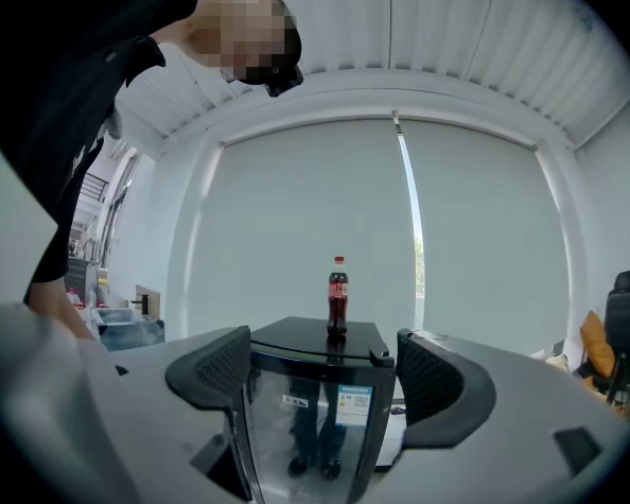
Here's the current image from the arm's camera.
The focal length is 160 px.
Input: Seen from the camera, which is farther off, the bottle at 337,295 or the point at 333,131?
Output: The point at 333,131.
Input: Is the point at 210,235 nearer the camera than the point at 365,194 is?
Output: No.
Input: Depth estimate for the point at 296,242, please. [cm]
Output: Around 99.5 cm.
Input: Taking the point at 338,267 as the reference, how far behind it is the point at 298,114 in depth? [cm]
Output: Around 62.5 cm.
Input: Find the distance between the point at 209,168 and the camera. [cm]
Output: Around 132.0 cm.
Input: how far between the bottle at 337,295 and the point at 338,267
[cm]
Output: Around 8.5 cm.
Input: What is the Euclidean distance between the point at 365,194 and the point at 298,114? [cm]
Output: Around 94.5 cm.
